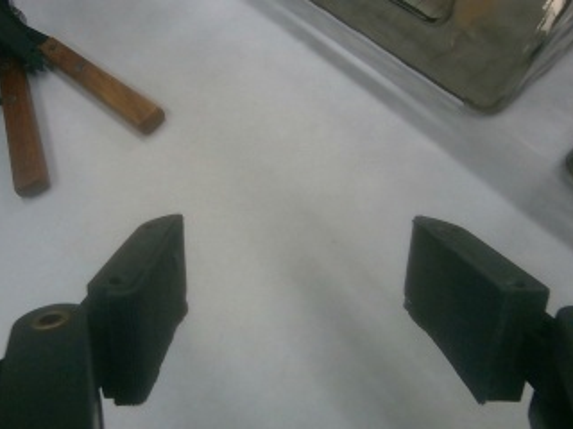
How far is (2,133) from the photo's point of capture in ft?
0.698

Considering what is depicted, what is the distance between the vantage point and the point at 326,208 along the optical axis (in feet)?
0.564

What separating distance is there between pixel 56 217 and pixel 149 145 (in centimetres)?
5.8

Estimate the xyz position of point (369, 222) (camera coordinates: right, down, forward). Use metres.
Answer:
(0.035, 0.003, 0.167)

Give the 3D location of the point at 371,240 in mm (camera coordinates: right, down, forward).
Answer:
(35, 11, 164)

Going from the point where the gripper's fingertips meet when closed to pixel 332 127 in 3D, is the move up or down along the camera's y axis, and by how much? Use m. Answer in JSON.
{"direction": "up", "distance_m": 0.048}

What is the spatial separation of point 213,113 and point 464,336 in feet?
0.523

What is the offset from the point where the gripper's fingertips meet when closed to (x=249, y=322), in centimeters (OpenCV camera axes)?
(-1.6, 3.7, 4.4)

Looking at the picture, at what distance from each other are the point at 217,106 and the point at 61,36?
128 mm

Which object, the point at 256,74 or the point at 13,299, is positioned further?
the point at 256,74

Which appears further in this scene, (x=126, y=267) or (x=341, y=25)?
(x=341, y=25)

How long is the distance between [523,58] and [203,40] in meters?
0.159

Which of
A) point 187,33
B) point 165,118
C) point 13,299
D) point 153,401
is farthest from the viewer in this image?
point 187,33

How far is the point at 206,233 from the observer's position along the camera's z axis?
174 millimetres

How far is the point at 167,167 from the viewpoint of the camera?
0.623 ft

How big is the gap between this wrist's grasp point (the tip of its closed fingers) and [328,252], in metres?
0.055

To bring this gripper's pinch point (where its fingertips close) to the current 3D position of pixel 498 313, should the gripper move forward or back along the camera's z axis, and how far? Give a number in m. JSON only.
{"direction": "back", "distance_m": 0.042}

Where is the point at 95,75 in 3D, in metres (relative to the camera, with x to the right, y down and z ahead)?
(-0.105, -0.077, 0.208)

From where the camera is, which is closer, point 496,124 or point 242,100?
point 496,124

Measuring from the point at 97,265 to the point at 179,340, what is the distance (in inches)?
2.14

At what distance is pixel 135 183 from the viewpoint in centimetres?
18.9

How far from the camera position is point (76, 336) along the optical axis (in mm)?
59

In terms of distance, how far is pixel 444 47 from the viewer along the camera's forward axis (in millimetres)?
167

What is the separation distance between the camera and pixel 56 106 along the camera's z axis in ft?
0.707

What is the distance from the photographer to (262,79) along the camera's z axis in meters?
0.204

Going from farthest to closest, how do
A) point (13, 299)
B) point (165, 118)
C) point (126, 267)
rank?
point (165, 118) > point (13, 299) > point (126, 267)

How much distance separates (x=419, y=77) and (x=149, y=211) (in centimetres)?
14.5
